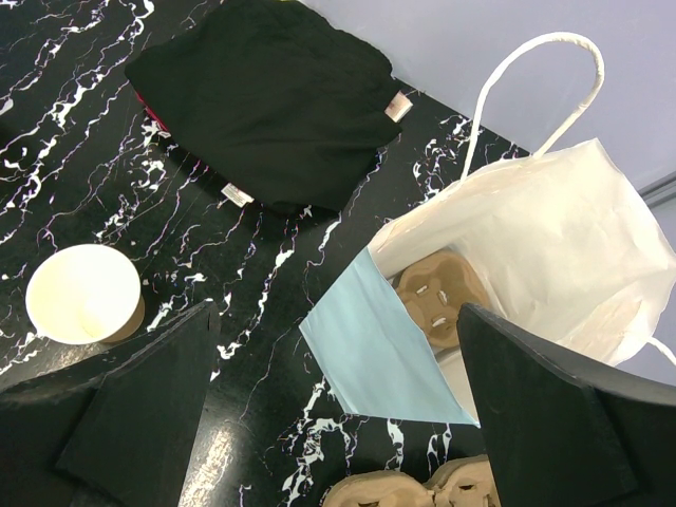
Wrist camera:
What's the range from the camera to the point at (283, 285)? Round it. approximately 49 cm
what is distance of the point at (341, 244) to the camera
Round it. approximately 52 cm
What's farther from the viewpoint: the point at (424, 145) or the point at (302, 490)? the point at (424, 145)
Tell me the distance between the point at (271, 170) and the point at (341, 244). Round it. approximately 13 cm
